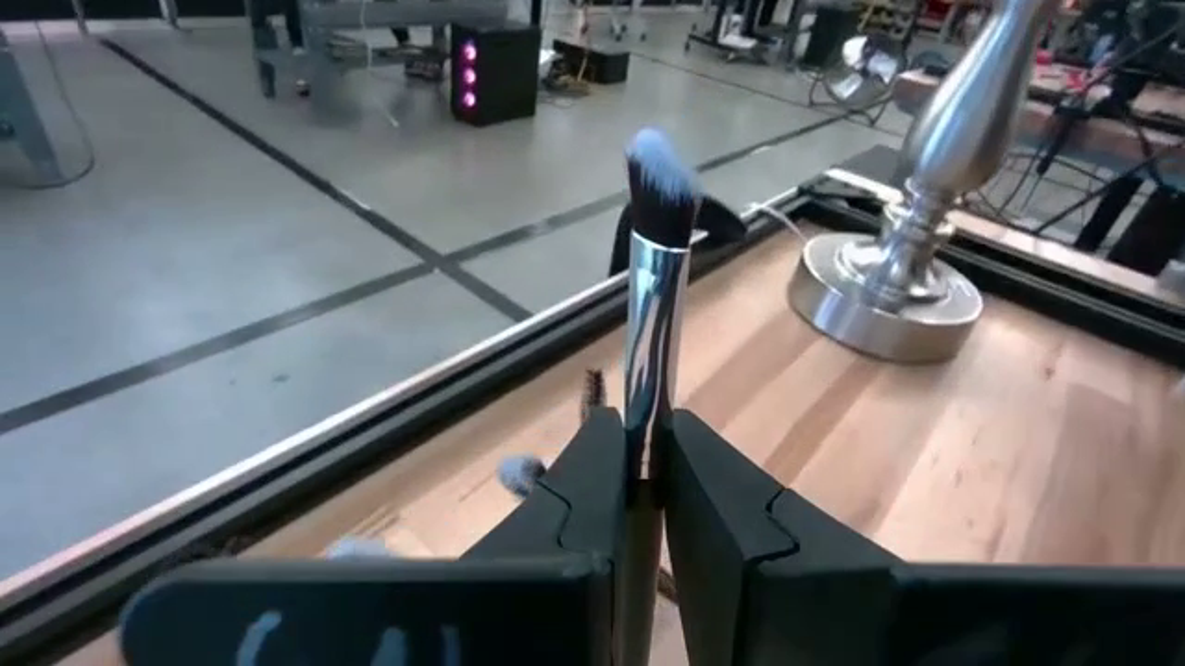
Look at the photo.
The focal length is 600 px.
What distance separates the fluffy-headed brush @ column 663, row 184 from the camera?
Answer: 8.3 centimeters or so.
How far does the silver ferrule @ column 660, row 261 extend at its longest?
Answer: Maybe 3.6 centimeters.
What's the camera depth reading for the silver ferrule @ column 660, row 261?
Answer: 8.6 centimeters.
